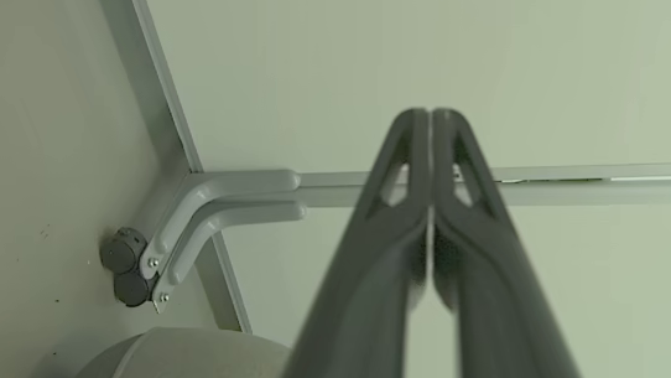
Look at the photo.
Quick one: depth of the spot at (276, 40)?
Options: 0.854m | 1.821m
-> 0.854m
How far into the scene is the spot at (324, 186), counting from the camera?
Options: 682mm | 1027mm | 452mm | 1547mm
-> 1027mm
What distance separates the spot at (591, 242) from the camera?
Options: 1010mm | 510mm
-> 1010mm
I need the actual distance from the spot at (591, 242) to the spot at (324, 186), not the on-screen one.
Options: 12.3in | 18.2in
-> 18.2in
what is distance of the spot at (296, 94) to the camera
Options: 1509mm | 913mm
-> 913mm
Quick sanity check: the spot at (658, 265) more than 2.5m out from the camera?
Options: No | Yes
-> No
